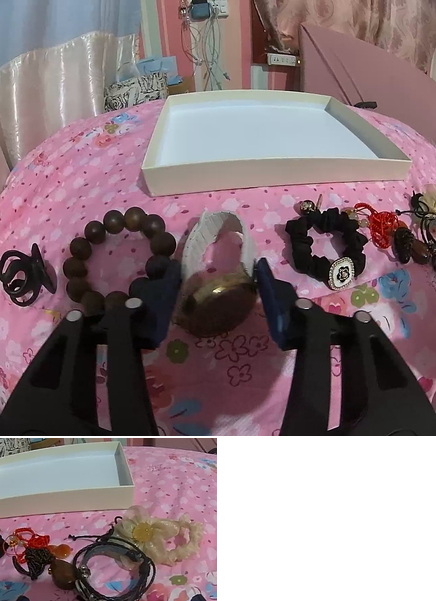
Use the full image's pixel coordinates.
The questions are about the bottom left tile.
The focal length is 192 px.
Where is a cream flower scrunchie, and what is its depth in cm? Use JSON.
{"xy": [159, 535], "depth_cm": 17.3}
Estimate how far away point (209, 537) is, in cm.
19.9
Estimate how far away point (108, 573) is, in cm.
17.3
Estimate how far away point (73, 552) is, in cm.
19.6
